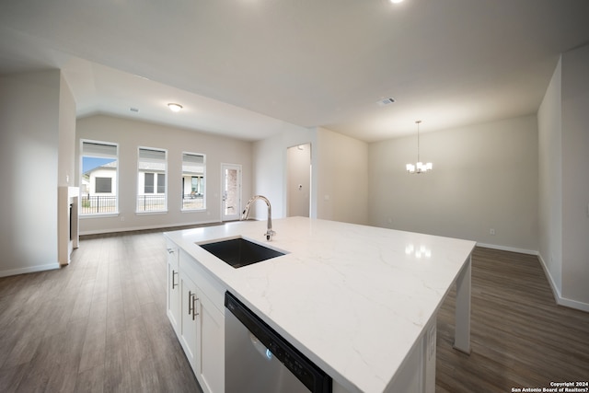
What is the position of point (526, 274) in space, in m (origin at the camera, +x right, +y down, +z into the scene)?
(3.41, 1.15, 3.06)

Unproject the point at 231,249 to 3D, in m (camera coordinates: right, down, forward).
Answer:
(-0.54, 0.45, 1.77)

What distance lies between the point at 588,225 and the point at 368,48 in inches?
115

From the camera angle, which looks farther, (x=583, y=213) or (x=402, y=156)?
(x=402, y=156)

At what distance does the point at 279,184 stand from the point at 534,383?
5.94m

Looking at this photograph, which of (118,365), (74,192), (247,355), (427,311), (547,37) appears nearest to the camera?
(427,311)

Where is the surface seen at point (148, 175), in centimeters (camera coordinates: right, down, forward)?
(-429, -62, 614)

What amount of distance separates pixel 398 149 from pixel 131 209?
758 centimetres

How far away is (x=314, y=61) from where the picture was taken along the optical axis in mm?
2434

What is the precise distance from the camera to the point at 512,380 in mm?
1409

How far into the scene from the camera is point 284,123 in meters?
5.75

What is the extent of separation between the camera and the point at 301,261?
3.78ft

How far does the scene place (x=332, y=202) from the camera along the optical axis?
525 centimetres

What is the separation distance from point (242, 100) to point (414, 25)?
254cm

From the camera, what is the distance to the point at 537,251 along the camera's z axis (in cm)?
394

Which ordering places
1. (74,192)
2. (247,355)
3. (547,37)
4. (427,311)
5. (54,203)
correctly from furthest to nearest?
(74,192) > (54,203) > (547,37) > (247,355) > (427,311)

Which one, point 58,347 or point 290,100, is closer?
point 58,347

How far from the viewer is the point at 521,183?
411 centimetres

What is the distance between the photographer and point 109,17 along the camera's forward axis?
183 cm

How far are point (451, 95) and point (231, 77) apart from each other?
3309mm

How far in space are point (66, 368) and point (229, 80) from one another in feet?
10.6

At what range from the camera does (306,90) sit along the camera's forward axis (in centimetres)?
317

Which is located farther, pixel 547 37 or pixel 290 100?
pixel 290 100
